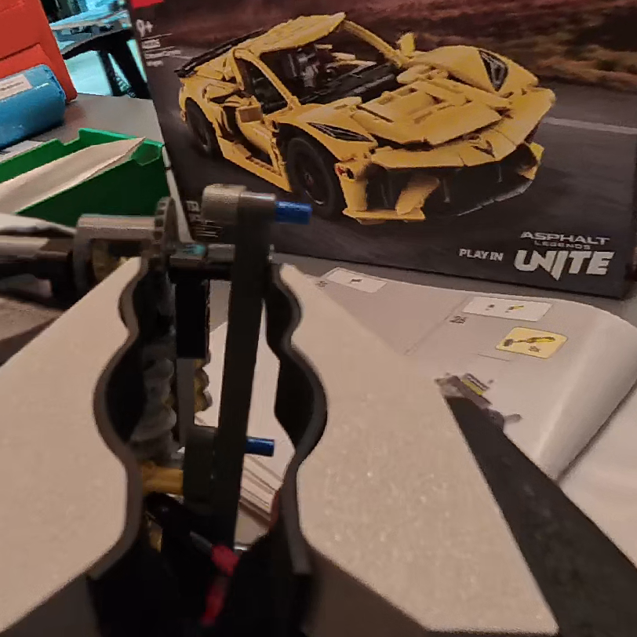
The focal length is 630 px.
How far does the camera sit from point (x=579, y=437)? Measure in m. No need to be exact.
0.32 m
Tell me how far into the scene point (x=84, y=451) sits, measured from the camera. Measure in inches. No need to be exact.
3 in
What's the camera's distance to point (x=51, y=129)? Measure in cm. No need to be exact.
124 cm
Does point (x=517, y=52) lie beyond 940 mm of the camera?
no
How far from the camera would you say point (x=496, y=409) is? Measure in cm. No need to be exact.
34 cm
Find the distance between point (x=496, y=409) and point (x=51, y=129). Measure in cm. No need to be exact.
119 cm
